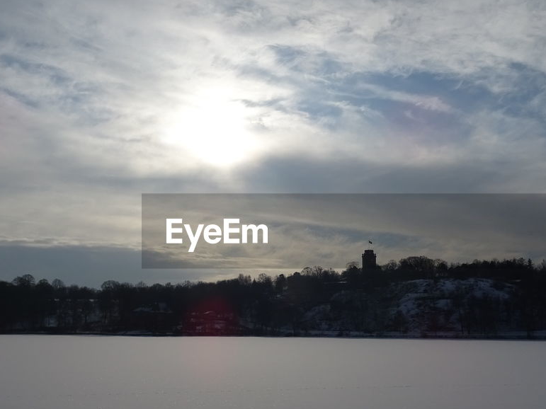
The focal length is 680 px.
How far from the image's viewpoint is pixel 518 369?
4135 centimetres

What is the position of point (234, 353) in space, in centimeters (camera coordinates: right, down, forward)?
(-355, 1386, 6297)

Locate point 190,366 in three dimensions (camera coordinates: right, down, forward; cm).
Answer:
(-524, 1034, 4326)

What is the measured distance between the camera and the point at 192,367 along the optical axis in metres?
41.7

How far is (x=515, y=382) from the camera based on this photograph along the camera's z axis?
3199 cm

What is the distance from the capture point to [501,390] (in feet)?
92.2

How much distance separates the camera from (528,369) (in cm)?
4196

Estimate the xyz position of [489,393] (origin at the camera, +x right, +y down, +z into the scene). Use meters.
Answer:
(8.65, 7.54, 26.94)

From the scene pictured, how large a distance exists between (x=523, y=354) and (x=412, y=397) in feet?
140

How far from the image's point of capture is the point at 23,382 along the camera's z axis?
29.5 meters

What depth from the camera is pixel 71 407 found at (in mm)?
21125

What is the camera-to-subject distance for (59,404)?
867 inches

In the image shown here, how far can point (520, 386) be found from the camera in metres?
29.8
